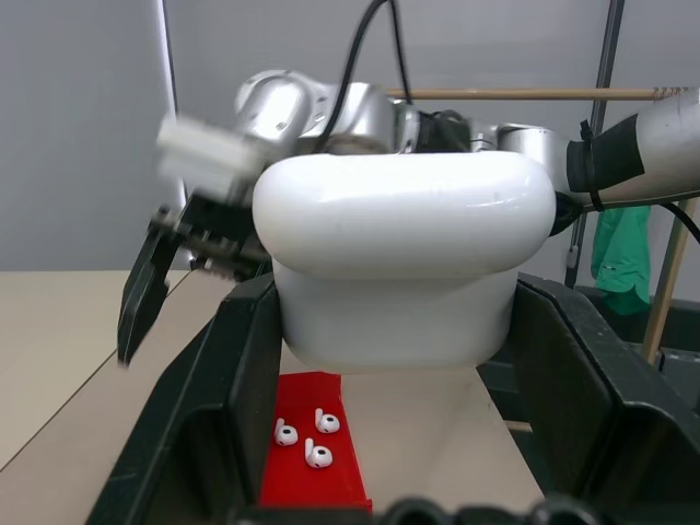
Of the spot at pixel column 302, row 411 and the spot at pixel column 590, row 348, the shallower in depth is the spot at pixel column 590, row 348.
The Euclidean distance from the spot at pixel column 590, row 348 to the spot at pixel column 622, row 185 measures 28.8 cm.
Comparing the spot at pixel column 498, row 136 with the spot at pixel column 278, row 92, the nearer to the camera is the spot at pixel column 278, row 92.
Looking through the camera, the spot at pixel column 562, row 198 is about 32.2 cm away.
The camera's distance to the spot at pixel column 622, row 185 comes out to 29.9 cm.
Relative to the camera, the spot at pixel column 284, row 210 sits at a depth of 7.4 cm.
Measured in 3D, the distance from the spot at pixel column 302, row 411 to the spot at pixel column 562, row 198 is 26.1 cm.
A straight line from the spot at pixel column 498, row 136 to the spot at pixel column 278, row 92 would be 17.3 cm long.
